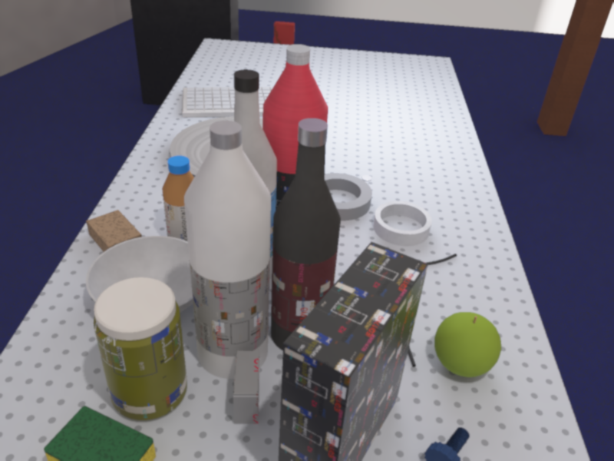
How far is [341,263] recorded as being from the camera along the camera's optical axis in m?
0.883

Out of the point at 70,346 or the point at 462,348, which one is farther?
the point at 70,346

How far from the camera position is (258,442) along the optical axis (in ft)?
2.079

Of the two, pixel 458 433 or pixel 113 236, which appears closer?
pixel 458 433

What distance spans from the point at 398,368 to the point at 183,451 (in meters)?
0.246

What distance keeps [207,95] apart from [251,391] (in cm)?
84.3

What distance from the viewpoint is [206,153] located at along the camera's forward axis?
3.677 ft

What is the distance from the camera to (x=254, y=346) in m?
0.683

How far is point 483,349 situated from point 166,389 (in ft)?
1.187

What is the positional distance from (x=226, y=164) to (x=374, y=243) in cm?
16.5

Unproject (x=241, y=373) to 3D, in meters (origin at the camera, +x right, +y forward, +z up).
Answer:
(-0.072, 0.641, -0.157)

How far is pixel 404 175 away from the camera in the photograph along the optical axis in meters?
1.102

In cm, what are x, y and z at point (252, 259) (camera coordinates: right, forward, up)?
(-5.6, 60.2, -3.0)

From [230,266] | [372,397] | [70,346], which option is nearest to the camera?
[372,397]

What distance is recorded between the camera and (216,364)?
68.8cm

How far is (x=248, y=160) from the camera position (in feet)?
1.874

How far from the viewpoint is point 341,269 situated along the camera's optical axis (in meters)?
0.873

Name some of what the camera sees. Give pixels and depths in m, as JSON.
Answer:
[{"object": "bottle", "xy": [303, 237], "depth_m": 0.624}, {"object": "jar", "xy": [141, 347], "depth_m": 0.574}, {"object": "box", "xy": [246, 387], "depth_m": 0.625}, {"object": "bolt", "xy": [449, 448], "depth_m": 0.598}]
